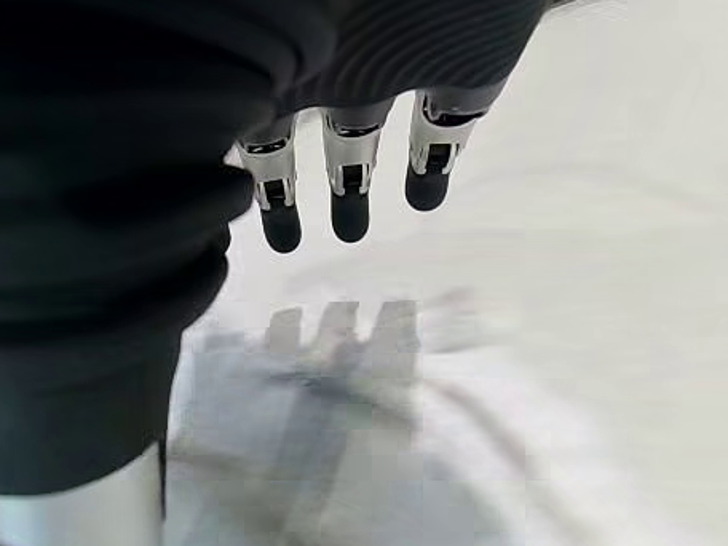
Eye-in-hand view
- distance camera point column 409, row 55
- around 9.8 centimetres
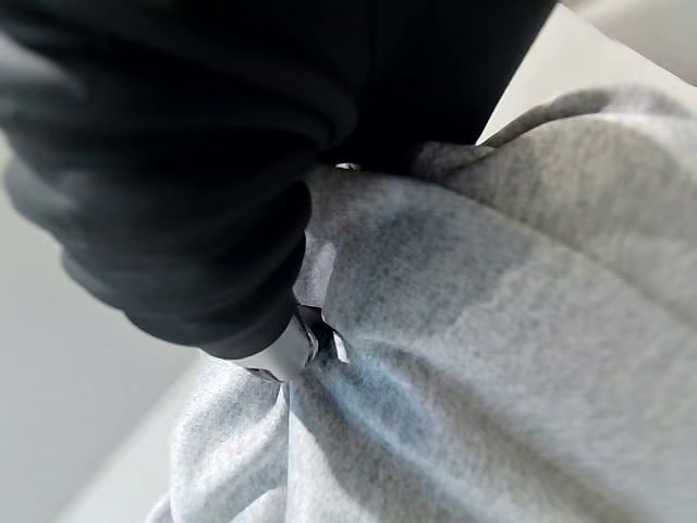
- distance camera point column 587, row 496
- around 9.9 centimetres
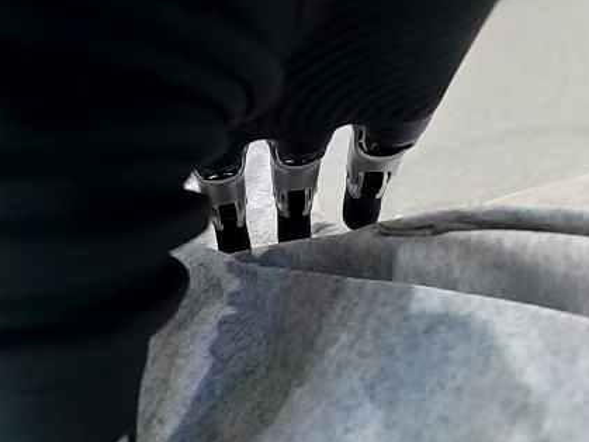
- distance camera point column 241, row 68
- around 6.6 centimetres
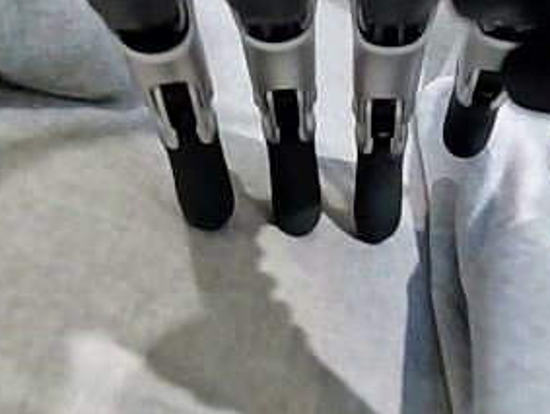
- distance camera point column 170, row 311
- around 12.3 centimetres
